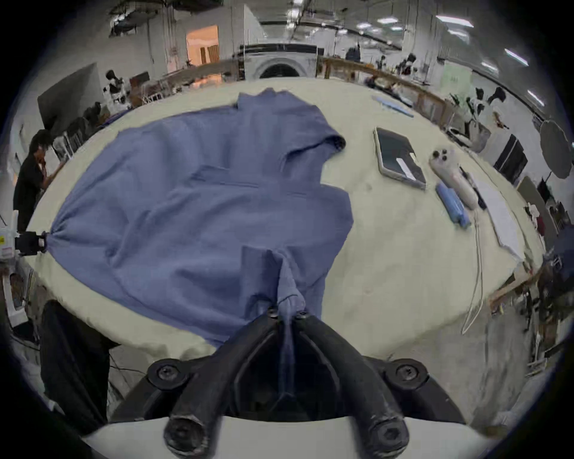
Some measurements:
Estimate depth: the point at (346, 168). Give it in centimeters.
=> It's 20 centimeters away.
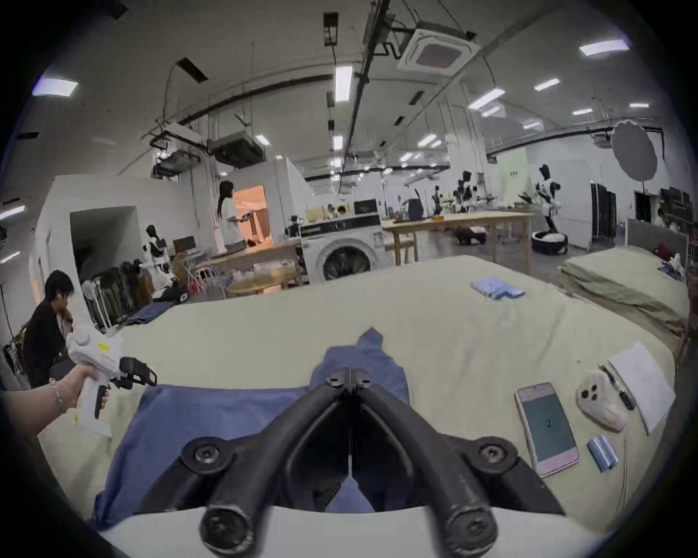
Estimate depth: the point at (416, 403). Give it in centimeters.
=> It's 28 centimeters away.
